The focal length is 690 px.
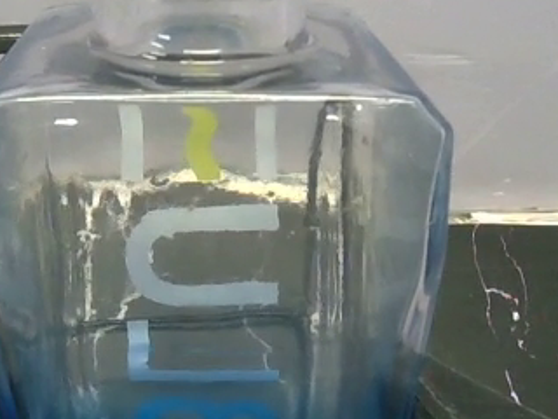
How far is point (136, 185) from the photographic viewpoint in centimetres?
7.4

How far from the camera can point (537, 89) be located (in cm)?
27.0

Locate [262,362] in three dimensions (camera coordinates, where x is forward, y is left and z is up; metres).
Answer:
(0.080, 0.002, -0.018)

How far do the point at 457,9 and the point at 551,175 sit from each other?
0.139 m

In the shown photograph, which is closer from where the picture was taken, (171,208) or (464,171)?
(171,208)

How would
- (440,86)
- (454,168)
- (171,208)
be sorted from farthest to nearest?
1. (454,168)
2. (440,86)
3. (171,208)

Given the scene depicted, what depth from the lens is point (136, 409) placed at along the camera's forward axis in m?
0.080

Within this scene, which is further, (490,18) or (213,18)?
(490,18)

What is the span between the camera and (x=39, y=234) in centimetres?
7.5

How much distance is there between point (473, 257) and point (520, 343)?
0.150 feet

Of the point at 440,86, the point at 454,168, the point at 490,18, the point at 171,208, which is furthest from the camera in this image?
the point at 454,168

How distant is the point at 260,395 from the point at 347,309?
0.015 m

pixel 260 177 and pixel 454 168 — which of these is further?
pixel 454 168

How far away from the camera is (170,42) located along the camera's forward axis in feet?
0.254

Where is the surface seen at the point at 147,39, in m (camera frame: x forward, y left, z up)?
(0.078, 0.015, 0.019)

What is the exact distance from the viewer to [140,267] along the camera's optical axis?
7.6 centimetres

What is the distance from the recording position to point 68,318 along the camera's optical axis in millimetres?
78

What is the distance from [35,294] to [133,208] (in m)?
0.016

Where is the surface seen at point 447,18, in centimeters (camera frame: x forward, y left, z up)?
(22.8, -5.3, 6.1)

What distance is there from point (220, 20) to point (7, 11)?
0.154 meters

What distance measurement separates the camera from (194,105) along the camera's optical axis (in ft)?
0.243

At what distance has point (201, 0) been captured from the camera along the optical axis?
0.248ft
